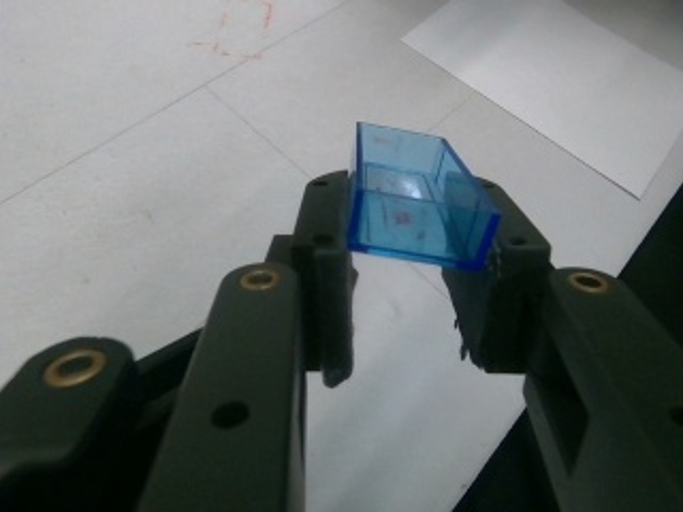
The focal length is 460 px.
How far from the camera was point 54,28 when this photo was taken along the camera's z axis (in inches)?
9.19

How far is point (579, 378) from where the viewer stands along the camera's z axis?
0.064 meters

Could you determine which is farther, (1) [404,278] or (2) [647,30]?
(2) [647,30]

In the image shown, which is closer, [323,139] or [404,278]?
[404,278]

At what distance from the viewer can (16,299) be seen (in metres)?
0.173

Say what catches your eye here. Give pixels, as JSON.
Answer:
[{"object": "clear blue cap", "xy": [417, 197]}]

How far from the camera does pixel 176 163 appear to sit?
8.05 inches

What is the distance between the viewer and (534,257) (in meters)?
0.083

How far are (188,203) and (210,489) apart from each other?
165mm

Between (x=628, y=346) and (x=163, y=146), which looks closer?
(x=628, y=346)

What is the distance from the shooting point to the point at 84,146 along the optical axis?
0.671ft

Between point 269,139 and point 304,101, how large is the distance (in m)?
0.029

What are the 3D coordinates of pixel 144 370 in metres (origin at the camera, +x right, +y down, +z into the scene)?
(-0.030, 0.018, 0.073)

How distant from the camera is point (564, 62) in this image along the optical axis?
0.254 m

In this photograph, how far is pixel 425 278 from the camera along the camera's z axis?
7.44 inches

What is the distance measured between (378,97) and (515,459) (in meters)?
0.173

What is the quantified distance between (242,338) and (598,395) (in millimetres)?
49

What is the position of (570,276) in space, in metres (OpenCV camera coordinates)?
(0.040, 0.004, 0.079)
